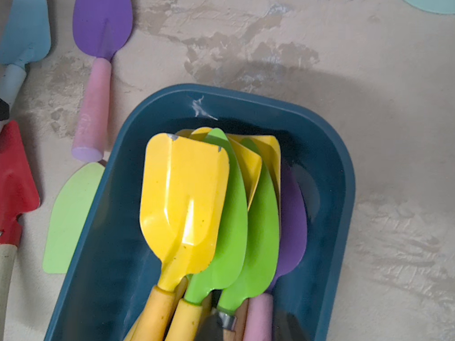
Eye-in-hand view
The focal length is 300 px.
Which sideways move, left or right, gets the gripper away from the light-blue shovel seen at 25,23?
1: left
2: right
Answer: 2: right
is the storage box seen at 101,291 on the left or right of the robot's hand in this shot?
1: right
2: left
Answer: 2: left
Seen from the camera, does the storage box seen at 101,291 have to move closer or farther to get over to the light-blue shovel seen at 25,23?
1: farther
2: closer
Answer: 1: farther
